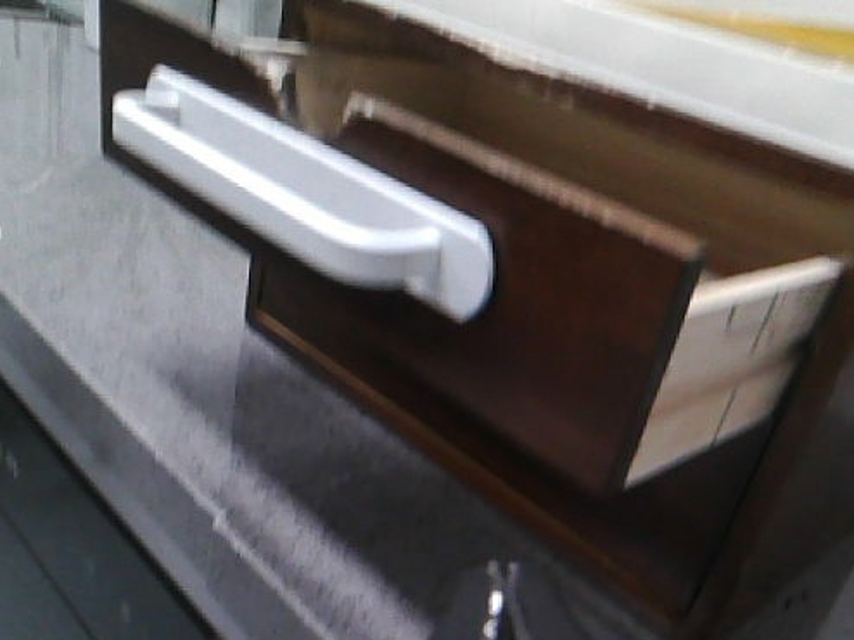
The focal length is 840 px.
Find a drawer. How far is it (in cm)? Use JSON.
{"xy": [661, 277], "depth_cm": 21.7}
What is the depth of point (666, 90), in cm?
32.8
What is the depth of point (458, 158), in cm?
25.6
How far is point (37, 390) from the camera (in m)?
0.497
